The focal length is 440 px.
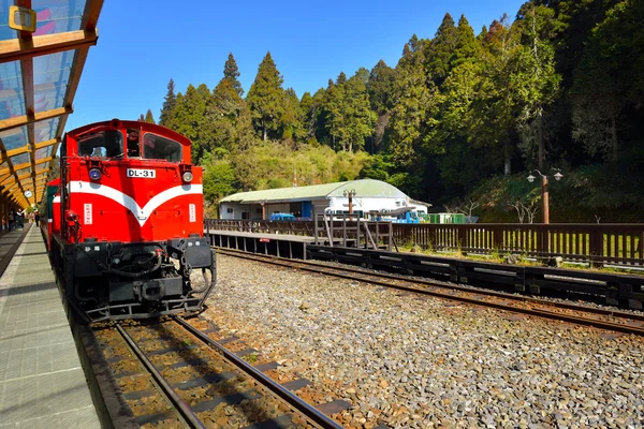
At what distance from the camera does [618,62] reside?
2759 cm

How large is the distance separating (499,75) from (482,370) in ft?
121

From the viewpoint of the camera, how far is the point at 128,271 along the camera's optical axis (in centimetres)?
698

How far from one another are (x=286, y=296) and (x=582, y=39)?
1460 inches

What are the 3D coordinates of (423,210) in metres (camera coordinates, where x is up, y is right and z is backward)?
(0.32, 8.72, -37.75)

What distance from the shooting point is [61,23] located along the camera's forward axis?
7531mm

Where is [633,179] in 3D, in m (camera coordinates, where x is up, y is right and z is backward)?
(2.11, 18.87, -26.58)

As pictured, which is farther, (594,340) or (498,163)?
(498,163)

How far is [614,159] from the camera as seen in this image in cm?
2869

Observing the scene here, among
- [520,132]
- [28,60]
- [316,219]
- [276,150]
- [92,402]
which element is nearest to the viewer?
[92,402]

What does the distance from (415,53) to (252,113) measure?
2763cm

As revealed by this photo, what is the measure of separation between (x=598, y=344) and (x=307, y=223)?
1681 centimetres

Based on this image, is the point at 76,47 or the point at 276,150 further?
the point at 276,150

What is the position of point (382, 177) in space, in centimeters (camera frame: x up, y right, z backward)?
(447, 732, -5303)

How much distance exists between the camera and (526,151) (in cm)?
3541

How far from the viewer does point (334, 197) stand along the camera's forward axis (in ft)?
109

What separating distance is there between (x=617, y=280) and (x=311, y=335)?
5418mm

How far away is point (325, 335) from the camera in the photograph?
21.2 feet

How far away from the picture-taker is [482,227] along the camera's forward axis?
13484 millimetres

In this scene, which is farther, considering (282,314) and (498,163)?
(498,163)

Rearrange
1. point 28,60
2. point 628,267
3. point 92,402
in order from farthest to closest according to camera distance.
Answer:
point 628,267 > point 28,60 > point 92,402

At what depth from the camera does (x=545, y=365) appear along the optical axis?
199 inches

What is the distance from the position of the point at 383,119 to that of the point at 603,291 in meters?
71.8
